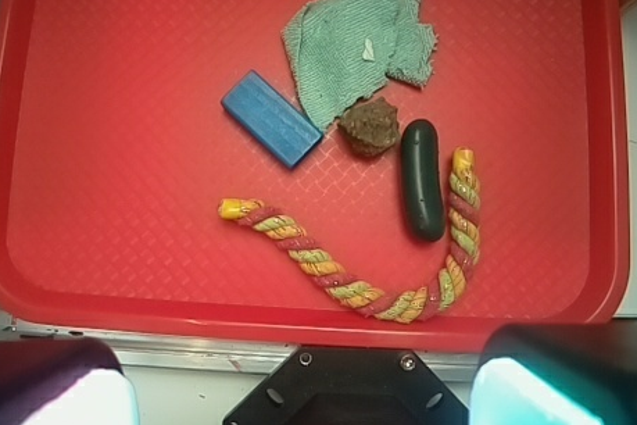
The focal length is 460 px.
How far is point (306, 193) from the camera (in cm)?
29.1
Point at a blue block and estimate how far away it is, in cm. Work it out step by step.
Pixel: (272, 118)
Edge pixels: (234, 85), (307, 153)
Apparent size = √((307 − 234)² + (153 − 85)²) = 100 px
Actual size ≈ 6.3 cm
Distance = focal length × actual size ÷ apparent size = 460 × 6.3 ÷ 100 = 29.0 cm
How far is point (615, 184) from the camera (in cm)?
27.5
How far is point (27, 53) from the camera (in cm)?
30.4
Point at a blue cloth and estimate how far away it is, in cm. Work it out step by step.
Pixel: (351, 47)
Edge pixels: (292, 75), (430, 26)
Apparent size = √((430 − 292)² + (75 − 26)²) = 146 px
Actual size ≈ 9.7 cm
Distance = focal length × actual size ÷ apparent size = 460 × 9.7 ÷ 146 = 30.6 cm
